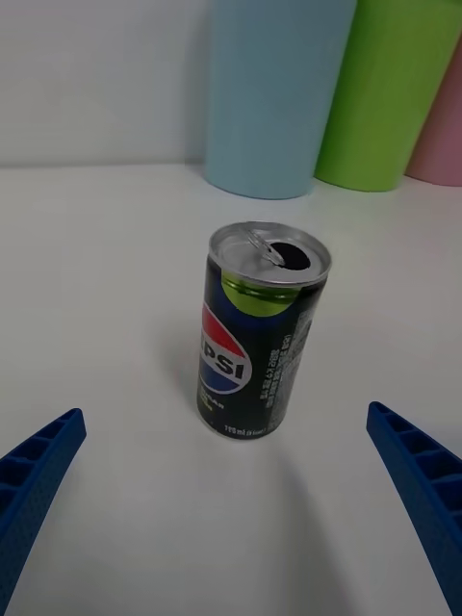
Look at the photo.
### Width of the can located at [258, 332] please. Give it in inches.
Probably around 2.0 inches.

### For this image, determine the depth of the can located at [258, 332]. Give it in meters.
Close to 0.153 meters.

